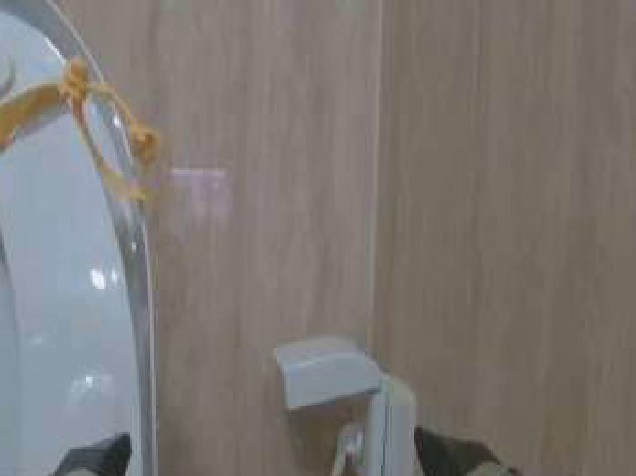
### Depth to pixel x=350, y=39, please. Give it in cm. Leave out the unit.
81.5

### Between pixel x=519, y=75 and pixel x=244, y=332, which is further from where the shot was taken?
pixel x=244, y=332

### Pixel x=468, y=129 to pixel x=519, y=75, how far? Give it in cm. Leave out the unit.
9.7

